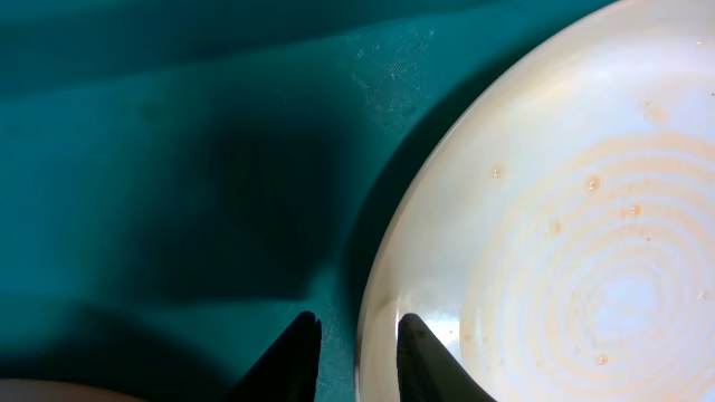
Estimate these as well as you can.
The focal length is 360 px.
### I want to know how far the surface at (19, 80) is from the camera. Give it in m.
0.086 metres

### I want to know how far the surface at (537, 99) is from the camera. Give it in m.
0.101 metres

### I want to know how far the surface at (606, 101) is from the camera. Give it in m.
0.103 metres

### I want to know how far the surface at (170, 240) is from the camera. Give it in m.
0.100 metres

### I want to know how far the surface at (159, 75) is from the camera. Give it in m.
0.090 metres

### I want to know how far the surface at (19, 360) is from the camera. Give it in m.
0.102 metres

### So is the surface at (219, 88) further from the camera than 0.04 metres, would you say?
yes

